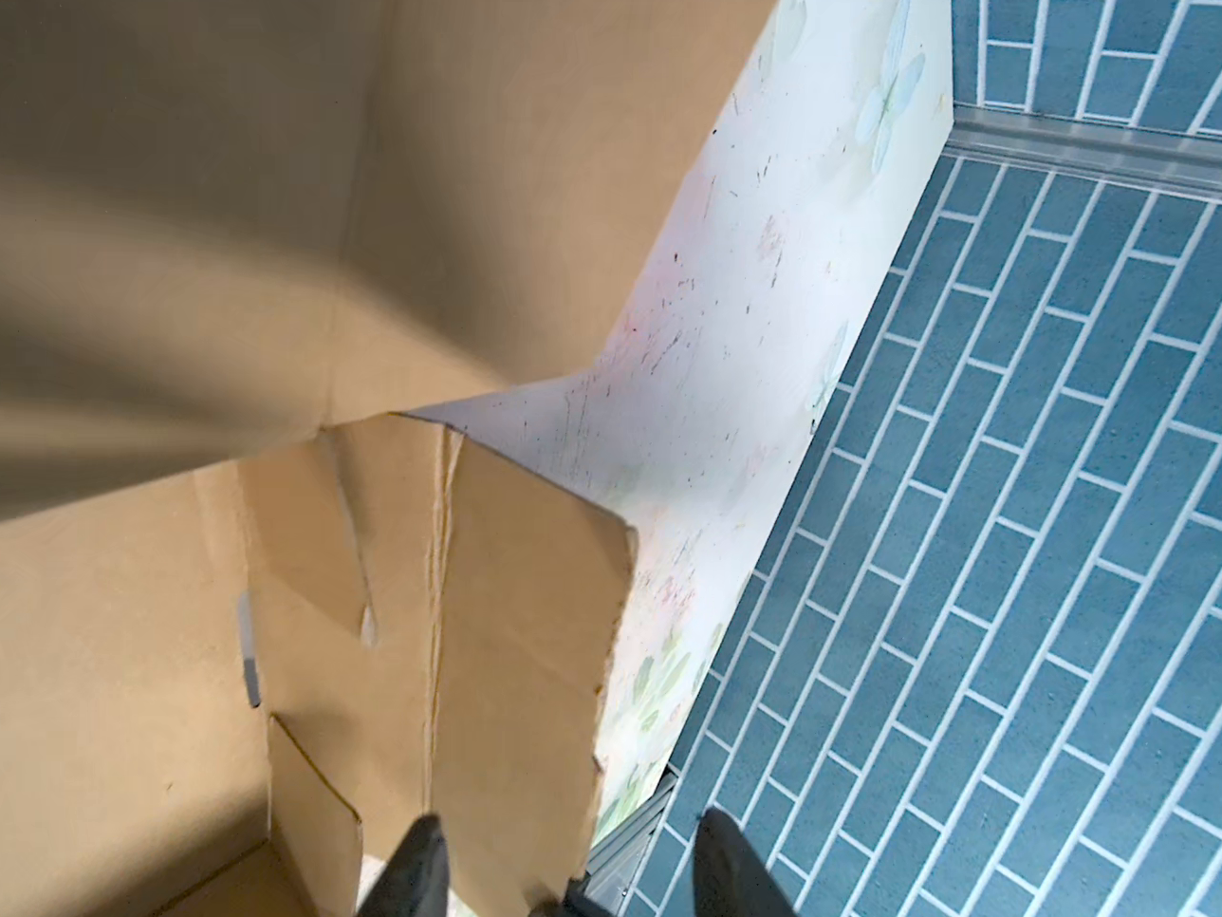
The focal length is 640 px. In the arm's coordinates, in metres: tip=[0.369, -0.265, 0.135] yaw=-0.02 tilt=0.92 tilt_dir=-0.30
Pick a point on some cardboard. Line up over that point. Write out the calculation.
Cardboard: at (444, 714)
Spot straight below the gripper: (176, 500)
Offset right in the image ≈ 0.019 m
Offset up in the image ≈ -0.046 m
Image right, in the arm's axes = (cos(yaw), sin(yaw)) = (cos(-0.02), sin(-0.02)) = (1.000, -0.020)
Image up, in the arm's axes = (-sin(yaw), cos(yaw)) = (0.020, 1.000)
Move = offset right × image right + offset up × image up = 0.019 × (1.000, -0.020) + (-0.046) × (0.020, 1.000) = (0.018, -0.046) m
New position = tip + move = (0.369, -0.265) + (0.018, -0.046) = (0.387, -0.311) m
Distance to move = √(0.018² + (-0.046)²) = 0.049 m
Lined up already (within 0.02 m)? 0.049 ≥ 0.02, so no
